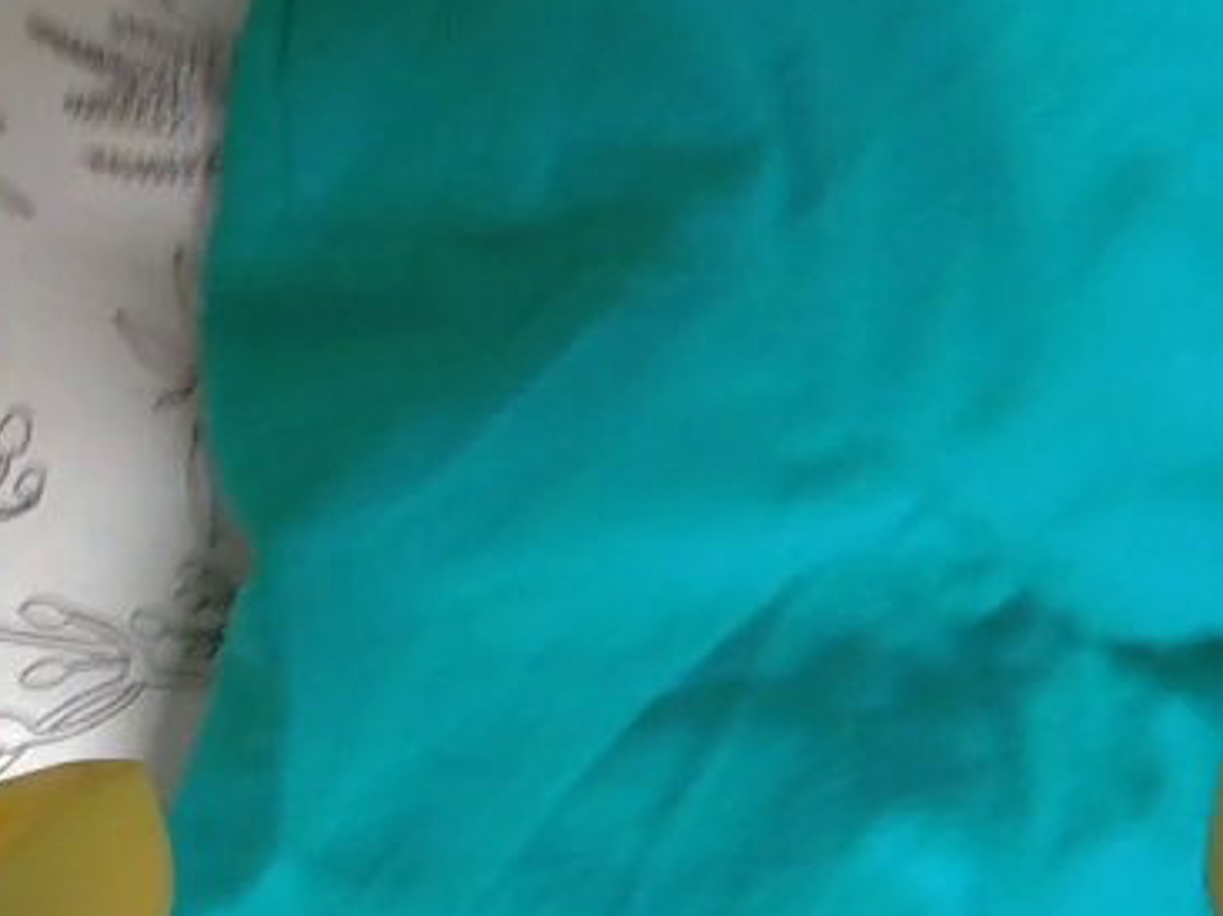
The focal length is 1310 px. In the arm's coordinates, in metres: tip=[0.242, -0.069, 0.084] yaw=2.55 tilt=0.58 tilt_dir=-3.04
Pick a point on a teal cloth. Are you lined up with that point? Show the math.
Teal cloth: pixel (967, 235)
Going straight down, the gripper lands at: (465, 617)
Gap right in the image ~ 0.073 m
Gap up in the image ~ 0.040 m
Image right, in the arm's axes = (cos(yaw), sin(yaw)) = (cos(2.55), sin(2.55)) = (-0.830, 0.558)
Image up, in the arm's axes = (-sin(yaw), cos(yaw)) = (-0.558, -0.830)
Move = gap right * image right + gap up * image up = 0.073 * (-0.830, 0.558) + 0.040 * (-0.558, -0.830) = (-0.083, 0.008) m
Goal = tip + move = (0.242, -0.069) + (-0.083, 0.008) = (0.159, -0.061) m
Distance to move = sqrt((-0.083)**2 + 0.008**2) = 0.083 m
Lined up (within 0.02 m)? 0.083 >= 0.02, so no
